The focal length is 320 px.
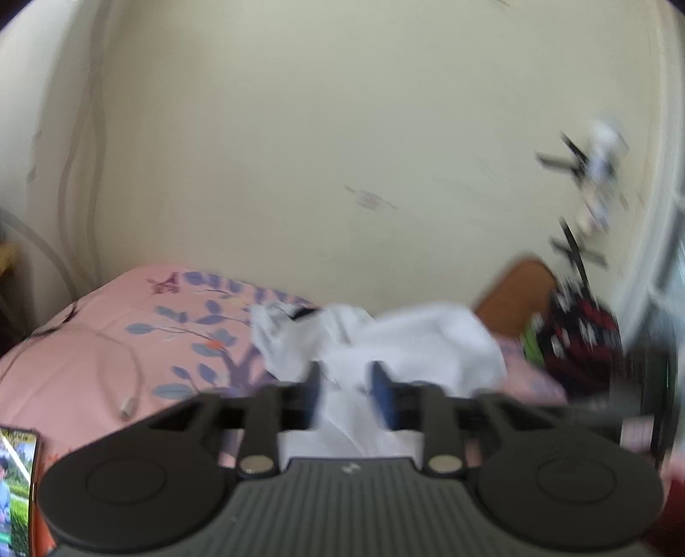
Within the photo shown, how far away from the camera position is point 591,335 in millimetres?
473

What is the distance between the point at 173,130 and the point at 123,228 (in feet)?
0.66

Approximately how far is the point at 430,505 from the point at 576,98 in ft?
2.58

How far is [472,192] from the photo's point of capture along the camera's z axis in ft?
1.74

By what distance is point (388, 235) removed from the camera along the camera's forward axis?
21.49 inches

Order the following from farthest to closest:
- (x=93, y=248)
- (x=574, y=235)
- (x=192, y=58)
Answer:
(x=574, y=235) > (x=93, y=248) > (x=192, y=58)

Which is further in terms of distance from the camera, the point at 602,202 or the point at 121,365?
the point at 602,202

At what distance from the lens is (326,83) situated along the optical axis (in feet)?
1.42

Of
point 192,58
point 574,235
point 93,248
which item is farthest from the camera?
point 574,235

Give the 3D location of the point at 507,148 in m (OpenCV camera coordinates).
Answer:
(0.297, -0.272, 0.502)

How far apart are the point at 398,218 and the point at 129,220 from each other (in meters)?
0.49

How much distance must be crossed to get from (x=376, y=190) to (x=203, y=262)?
327 mm

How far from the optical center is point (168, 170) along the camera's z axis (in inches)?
17.68

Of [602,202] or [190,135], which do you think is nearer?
[190,135]

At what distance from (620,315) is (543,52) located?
697 millimetres

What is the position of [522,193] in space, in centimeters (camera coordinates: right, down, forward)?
(34.0, -19.5, 53.7)

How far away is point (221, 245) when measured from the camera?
51.6 centimetres

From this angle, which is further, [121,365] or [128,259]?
[128,259]

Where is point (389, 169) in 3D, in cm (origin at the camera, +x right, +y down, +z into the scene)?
(6.6, -20.6, 50.1)

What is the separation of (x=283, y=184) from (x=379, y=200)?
0.16m

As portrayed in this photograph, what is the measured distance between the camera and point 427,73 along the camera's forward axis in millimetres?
439

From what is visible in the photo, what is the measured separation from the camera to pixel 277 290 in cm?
56.1

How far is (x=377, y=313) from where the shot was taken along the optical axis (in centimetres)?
60.1
